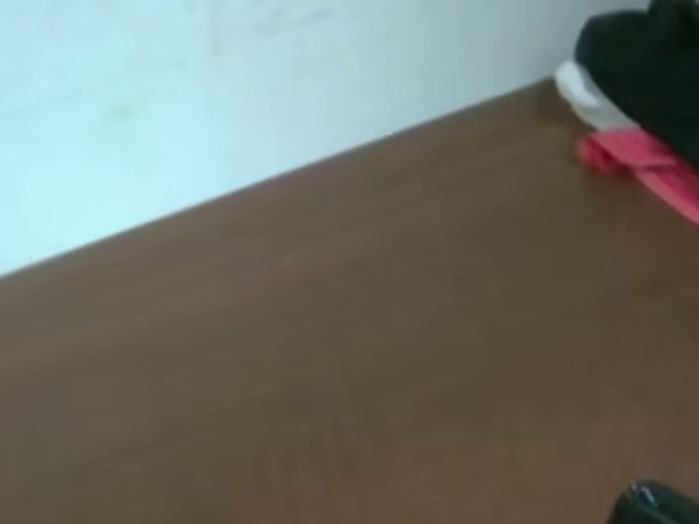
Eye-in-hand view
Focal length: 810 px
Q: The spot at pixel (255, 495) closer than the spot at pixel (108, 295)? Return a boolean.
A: true
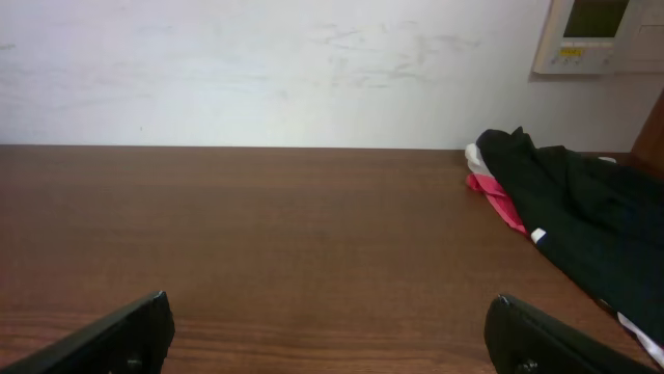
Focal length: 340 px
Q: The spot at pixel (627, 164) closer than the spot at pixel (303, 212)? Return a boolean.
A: false
